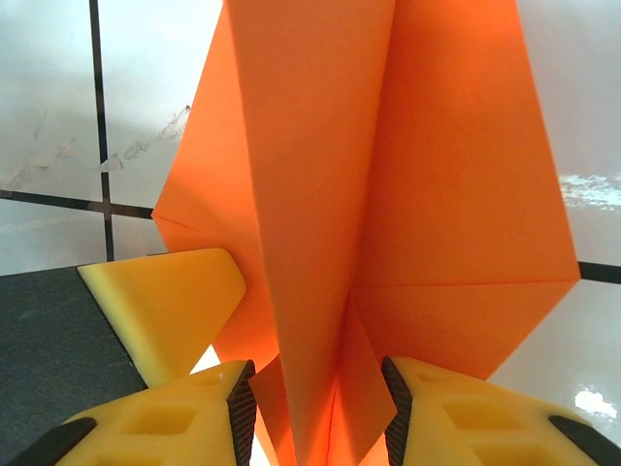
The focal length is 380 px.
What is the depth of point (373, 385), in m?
0.09
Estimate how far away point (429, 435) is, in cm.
6.1
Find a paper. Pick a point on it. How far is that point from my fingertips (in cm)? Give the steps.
Where the fingertips would meet: pixel (318, 378), depth ≈ 9.3 cm
Paper: pixel (382, 120), depth ≈ 9.2 cm
Forward = object depth − fingertip depth = 9.2 − 9.3 = -0.1 cm
Right of the fingertips ≈ 1.5 cm
Down from the fingertips ≈ -6.2 cm
Straight-line distance = √(forward² + right² + down²) = √((-0.1)² + 1.5² + (-6.2)²) = 6.4 cm
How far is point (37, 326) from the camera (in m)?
0.08
